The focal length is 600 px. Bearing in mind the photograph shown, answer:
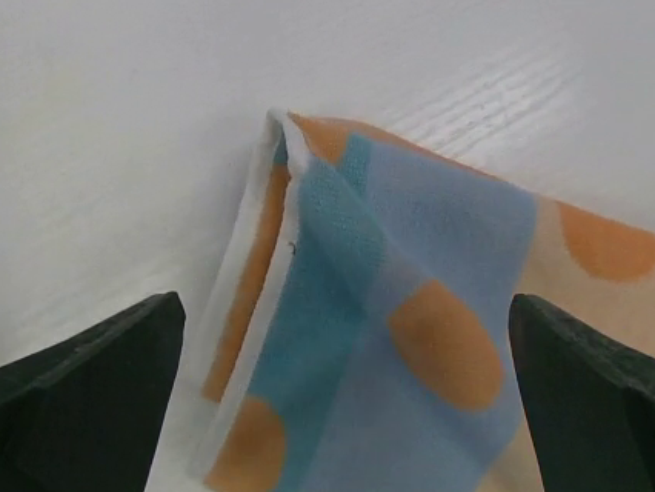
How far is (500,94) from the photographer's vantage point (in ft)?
0.772

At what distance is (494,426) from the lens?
204mm

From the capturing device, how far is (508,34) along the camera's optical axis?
0.236 metres

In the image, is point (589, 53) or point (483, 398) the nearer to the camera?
point (483, 398)

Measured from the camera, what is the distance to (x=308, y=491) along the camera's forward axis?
20.7cm

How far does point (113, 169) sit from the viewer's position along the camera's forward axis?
0.225 metres

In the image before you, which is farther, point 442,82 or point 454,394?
point 442,82

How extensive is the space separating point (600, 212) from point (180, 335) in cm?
17.4

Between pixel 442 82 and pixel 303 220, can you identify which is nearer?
pixel 303 220

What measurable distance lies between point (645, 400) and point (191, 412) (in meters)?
0.179

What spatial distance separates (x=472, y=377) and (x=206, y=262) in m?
0.105

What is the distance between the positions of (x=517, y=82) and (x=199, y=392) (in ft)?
0.565

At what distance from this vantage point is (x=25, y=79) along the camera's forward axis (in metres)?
0.224

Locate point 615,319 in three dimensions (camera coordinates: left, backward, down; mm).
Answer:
(-105, -212, 27)

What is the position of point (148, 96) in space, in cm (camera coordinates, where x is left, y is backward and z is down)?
(6.6, -22.7, -5.6)

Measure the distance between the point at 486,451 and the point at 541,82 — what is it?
145mm

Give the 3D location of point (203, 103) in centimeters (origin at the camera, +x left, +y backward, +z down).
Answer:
(4.6, -22.8, -5.3)

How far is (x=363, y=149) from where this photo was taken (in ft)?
0.676

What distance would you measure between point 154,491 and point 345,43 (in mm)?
182

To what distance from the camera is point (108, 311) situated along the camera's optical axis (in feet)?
0.737

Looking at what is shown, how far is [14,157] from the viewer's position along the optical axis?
0.223 m
